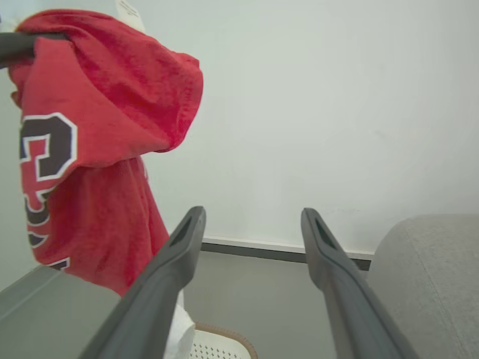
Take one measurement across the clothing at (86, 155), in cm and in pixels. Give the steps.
True span: about 20.3 cm
Edge pixels: (60, 269), (119, 21)
Span in pixels = sqrt((119 - 60)^2 + (269 - 21)^2) = 255 px
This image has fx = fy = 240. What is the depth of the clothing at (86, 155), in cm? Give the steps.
Distance from the camera = focal length * true span / span in pixels = 240 * 20.3 / 255 = 19.1 cm
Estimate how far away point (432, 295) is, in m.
0.30
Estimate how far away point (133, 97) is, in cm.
20.3
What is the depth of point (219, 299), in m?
0.74
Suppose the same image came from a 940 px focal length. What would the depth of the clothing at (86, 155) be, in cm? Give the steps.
Distance from the camera = focal length * true span / span in pixels = 940 * 20.3 / 255 = 74.8 cm
